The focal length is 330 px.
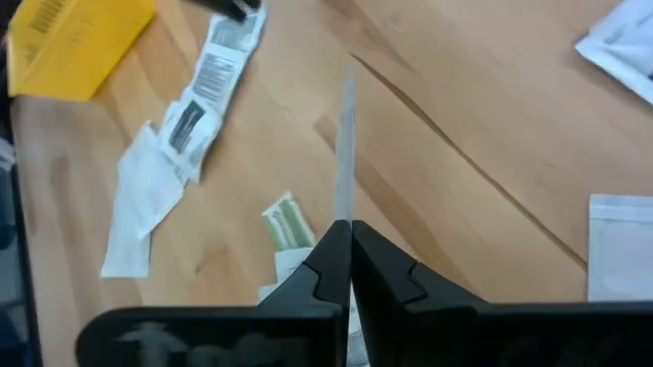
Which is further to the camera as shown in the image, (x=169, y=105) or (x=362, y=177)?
(x=169, y=105)

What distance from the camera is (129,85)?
1.000 ft

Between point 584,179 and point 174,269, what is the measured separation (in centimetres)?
23.0

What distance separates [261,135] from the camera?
0.684ft

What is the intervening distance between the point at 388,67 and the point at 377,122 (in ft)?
0.10

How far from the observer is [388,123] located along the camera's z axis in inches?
6.55

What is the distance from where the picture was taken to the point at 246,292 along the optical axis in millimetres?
190

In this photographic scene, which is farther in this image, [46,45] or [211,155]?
[46,45]

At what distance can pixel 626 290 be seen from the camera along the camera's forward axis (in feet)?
0.36

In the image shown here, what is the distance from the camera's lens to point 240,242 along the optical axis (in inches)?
7.87

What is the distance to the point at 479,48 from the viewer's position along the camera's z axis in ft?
0.49

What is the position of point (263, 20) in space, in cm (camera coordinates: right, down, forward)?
(-4.2, -11.1, 22.7)

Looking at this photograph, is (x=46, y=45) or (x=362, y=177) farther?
(x=46, y=45)

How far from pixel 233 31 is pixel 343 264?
22.0cm

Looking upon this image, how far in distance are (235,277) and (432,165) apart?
12.8 centimetres

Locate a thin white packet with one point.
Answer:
(347, 143)

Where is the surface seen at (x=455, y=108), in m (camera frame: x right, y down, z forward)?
(0.059, -0.034, 0.151)

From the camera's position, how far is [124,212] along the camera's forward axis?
0.27 meters
